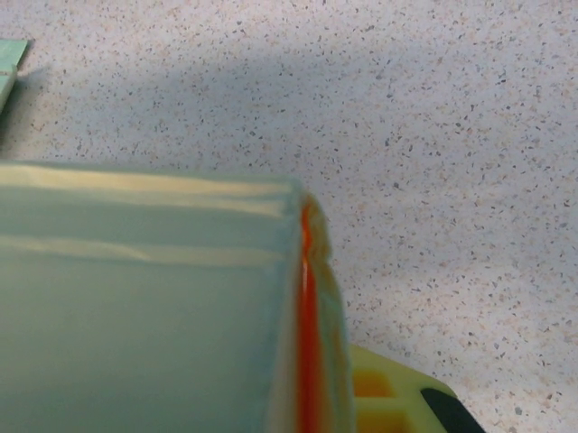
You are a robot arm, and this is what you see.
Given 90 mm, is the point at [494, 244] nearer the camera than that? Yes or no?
No.
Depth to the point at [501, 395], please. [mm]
193 mm.
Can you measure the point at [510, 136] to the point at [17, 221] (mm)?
326 mm.
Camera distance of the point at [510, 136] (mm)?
226 mm.
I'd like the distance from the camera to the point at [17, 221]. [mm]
230 mm.
